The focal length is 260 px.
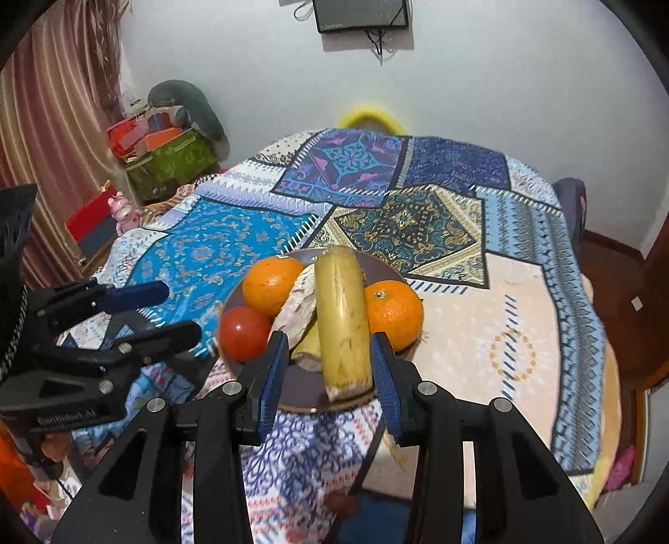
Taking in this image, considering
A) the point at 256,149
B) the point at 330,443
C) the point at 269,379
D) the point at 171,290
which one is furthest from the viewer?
the point at 256,149

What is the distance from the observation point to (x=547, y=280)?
24.8cm

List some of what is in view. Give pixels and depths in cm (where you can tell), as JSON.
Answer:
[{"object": "curtain", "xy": [50, 125]}, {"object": "red tomato", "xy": [244, 333], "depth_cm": 20.2}, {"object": "netted pale fruit", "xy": [297, 309], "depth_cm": 20.0}, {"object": "dark round plate", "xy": [300, 391], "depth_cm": 19.8}]

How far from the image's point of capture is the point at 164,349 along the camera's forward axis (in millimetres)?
113

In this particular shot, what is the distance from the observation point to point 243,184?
46.4 cm

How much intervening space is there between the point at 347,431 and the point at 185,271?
0.287m

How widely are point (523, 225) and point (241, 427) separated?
0.421 metres

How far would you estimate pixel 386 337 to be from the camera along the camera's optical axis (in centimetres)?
11.0

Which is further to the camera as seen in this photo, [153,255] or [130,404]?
[153,255]

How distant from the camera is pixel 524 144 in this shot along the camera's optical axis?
2.775ft

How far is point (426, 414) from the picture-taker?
0.226 feet

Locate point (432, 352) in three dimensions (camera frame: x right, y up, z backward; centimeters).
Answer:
(9.6, -6.9, -21.5)

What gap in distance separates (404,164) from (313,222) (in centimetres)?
22.8

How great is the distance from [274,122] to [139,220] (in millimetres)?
890

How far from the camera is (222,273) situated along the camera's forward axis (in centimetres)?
31.3

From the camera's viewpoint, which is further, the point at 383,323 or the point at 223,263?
the point at 223,263

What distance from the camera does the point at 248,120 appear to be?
125.1 centimetres

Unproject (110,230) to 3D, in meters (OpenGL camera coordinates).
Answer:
(-0.876, 0.189, -0.760)
